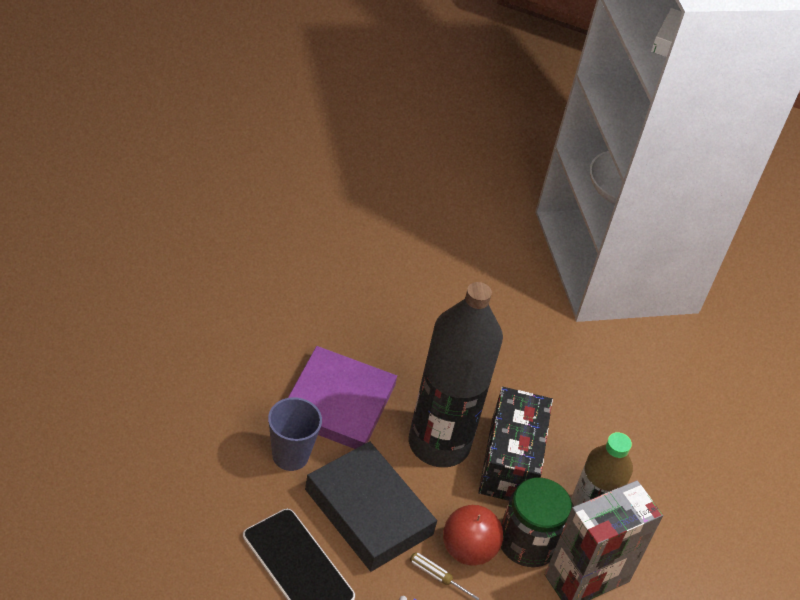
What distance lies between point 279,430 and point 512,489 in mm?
321

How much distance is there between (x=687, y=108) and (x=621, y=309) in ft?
1.309

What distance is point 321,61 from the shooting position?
2.399 m

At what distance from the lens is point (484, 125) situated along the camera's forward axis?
92.19 inches

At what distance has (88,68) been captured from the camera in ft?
7.552

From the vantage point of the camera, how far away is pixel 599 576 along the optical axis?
5.554ft

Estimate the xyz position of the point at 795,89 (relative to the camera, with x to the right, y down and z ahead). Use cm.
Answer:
(51.9, -27.6, 177.8)

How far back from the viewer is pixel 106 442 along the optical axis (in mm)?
1802

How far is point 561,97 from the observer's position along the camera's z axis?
7.946 feet

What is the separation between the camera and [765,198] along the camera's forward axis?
7.587ft

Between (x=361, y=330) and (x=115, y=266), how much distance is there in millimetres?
378

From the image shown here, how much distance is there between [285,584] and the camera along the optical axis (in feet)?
5.534

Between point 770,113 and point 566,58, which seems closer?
point 770,113

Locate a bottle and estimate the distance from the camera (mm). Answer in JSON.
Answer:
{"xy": [456, 379], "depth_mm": 1707}

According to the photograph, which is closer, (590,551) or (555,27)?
(590,551)

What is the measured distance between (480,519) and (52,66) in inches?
44.23

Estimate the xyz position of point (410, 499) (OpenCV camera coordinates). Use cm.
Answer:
(1.4, 25.9, 176.2)

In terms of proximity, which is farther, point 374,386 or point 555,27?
point 555,27
